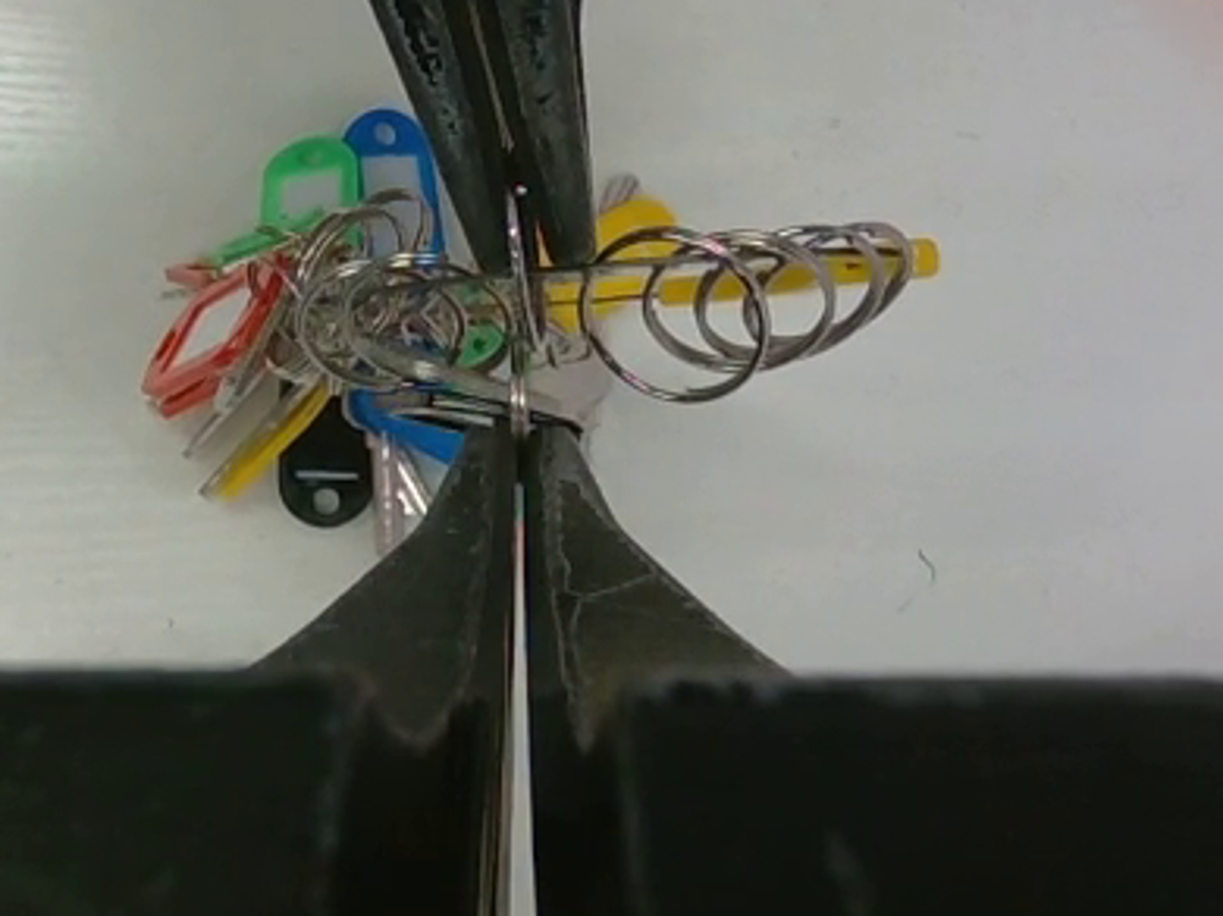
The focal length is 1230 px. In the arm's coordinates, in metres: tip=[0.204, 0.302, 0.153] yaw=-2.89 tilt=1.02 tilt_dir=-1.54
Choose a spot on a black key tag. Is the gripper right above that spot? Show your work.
Black key tag: pixel (327, 465)
Where the gripper would land: (327, 438)
Gap right in the image ≈ 0.000 m
Gap up in the image ≈ -0.006 m
Image right, in the arm's axes = (cos(yaw), sin(yaw)) = (cos(-2.89), sin(-2.89)) = (-0.969, -0.249)
Image up, in the arm's axes = (-sin(yaw), cos(yaw)) = (0.249, -0.969)
Move = gap right × image right + gap up × image up = 0.000 × (-0.969, -0.249) + (-0.006) × (0.249, -0.969) = (-0.001, 0.006) m
New position = tip + move = (0.204, 0.302) + (-0.001, 0.006) = (0.203, 0.308) m
Distance to move = √((-0.001)² + 0.006²) = 0.006 m
Lined up (within 0.02 m)? 0.006 < 0.02, so yes
